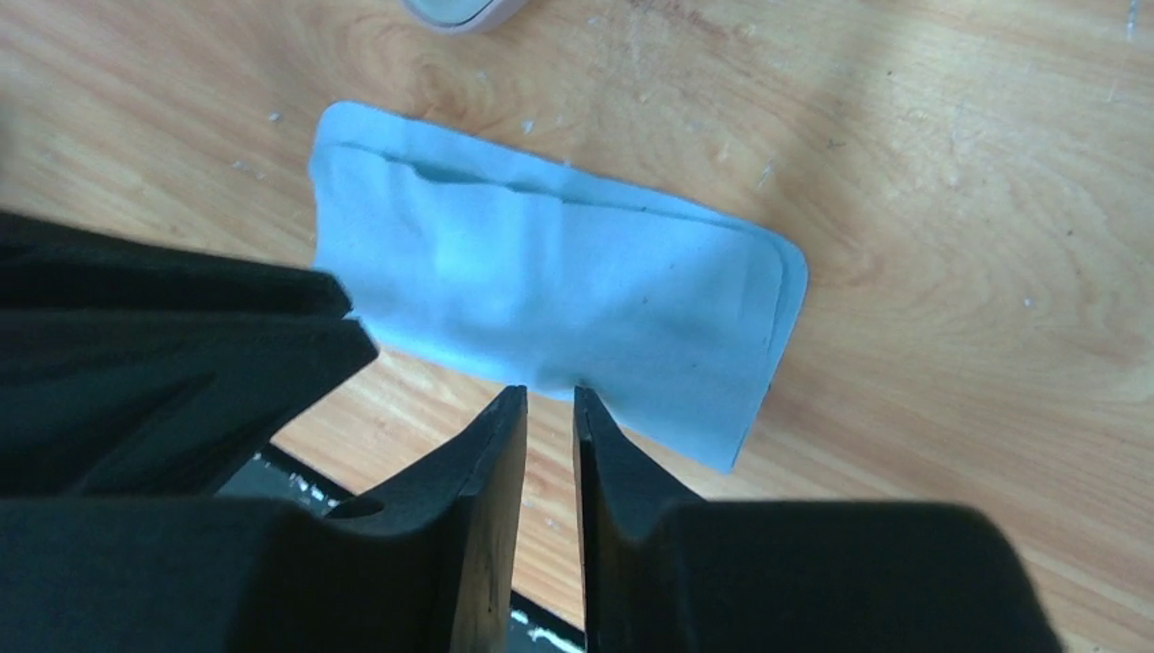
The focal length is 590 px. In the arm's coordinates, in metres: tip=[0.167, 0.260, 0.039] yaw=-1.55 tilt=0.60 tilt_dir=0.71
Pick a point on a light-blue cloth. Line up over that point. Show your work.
Light-blue cloth: at (535, 272)
Spot straight below the gripper: (577, 368)
Offset right in the picture ≈ -0.012 m
Offset up in the picture ≈ 0.027 m
Picture right, in the arm's axes = (cos(yaw), sin(yaw)) = (cos(-1.55), sin(-1.55)) = (0.021, -1.000)
Picture up, in the arm's axes = (-sin(yaw), cos(yaw)) = (1.000, 0.021)
Move = offset right * picture right + offset up * picture up = -0.012 * (0.021, -1.000) + 0.027 * (1.000, 0.021) = (0.027, 0.013) m
Goal = tip + move = (0.167, 0.260) + (0.027, 0.013) = (0.194, 0.273) m
Distance to move = sqrt(0.027^2 + 0.013^2) = 0.030 m
Lined up already (within 0.02 m)? 0.030 >= 0.02, so no
